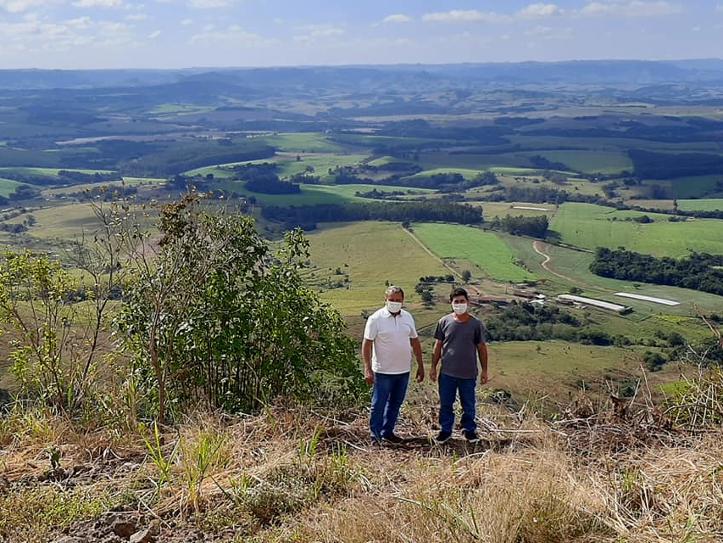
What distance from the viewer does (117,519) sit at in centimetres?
496

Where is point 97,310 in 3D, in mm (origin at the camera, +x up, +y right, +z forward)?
(-466, -3164, 7827)

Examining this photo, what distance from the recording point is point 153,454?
5754mm

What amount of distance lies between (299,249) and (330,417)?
2.83 m

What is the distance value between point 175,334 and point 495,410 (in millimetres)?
3862

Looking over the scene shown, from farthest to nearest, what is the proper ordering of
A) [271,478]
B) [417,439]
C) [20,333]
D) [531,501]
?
[20,333], [417,439], [271,478], [531,501]

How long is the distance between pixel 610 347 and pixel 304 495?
61.5 metres

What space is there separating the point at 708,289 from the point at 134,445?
89092mm

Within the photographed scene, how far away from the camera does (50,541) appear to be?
15.0ft

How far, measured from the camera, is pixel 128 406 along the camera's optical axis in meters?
7.31

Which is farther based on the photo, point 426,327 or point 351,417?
point 426,327

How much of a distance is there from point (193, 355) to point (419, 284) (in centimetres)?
7222

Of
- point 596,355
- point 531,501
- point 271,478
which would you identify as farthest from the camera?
point 596,355

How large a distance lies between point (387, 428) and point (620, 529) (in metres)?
2.97

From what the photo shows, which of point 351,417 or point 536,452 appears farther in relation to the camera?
point 351,417

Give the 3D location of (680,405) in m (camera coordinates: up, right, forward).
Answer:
(-1.31, 3.06, 7.08)

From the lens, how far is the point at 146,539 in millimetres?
4703

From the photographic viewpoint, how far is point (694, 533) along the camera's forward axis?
4381 mm

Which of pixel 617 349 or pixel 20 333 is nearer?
pixel 20 333

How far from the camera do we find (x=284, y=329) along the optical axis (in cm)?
887

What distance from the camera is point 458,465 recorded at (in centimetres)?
587

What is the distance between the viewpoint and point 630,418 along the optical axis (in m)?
6.95

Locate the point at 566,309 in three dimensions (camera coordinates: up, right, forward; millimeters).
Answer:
(-3886, 20750, 73182)
